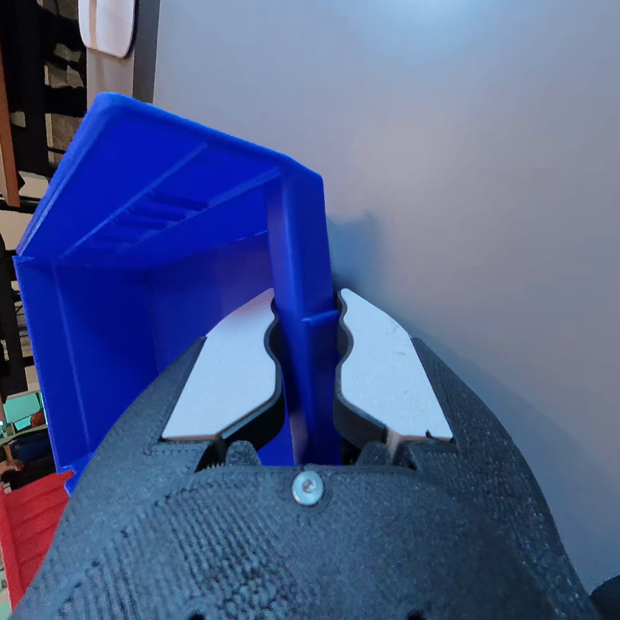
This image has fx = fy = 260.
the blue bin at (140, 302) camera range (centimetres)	30.8
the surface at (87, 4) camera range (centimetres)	29.7
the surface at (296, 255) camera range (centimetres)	10.0
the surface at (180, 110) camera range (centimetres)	22.2
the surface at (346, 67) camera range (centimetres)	13.1
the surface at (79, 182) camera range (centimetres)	10.5
